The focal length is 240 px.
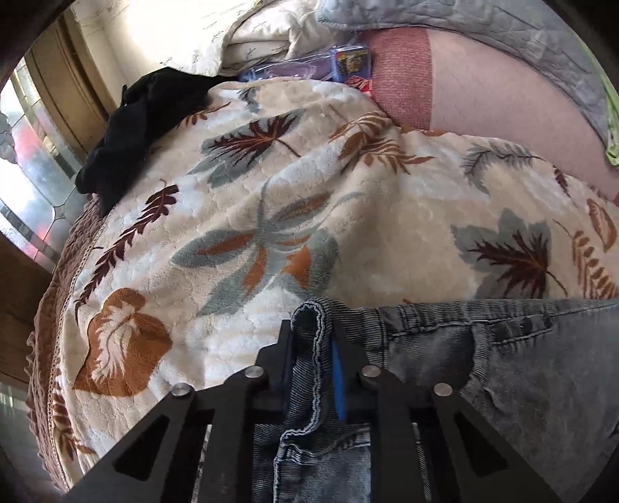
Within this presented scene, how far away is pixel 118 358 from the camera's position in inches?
5.89

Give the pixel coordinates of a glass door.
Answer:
(30, 174)

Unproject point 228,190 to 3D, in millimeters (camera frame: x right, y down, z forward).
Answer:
(-82, -78, 227)

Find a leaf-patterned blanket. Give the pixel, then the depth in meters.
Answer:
[270,193], 0.208 meters

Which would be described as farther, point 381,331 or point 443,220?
point 443,220

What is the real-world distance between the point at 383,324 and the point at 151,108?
460 millimetres

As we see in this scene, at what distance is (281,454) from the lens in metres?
0.097

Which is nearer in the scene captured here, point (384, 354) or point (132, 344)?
point (384, 354)

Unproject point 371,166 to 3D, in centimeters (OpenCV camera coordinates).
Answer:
(6.4, -10.1, 22.1)

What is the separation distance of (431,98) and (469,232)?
0.242 metres

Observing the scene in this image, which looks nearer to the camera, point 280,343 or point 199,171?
point 280,343

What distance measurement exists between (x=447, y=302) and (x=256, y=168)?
0.223 metres

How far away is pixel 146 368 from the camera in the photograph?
143mm

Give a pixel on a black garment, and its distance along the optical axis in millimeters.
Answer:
(128, 128), 256 millimeters

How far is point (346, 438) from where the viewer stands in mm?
103

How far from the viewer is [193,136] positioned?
0.303 meters

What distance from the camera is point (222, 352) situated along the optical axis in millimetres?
134

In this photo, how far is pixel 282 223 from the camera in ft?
0.638

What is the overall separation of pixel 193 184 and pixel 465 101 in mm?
415

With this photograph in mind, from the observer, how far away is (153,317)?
165 mm
